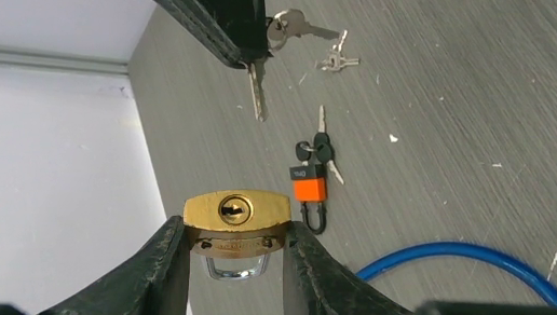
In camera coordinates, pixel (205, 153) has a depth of 76.3 cm.
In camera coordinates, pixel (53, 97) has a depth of 90.6 cm.
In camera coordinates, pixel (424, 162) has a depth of 45.4 cm.
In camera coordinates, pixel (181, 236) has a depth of 12.6 cm.
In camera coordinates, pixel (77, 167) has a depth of 85.6 cm.
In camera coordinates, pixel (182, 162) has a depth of 82.6 cm.
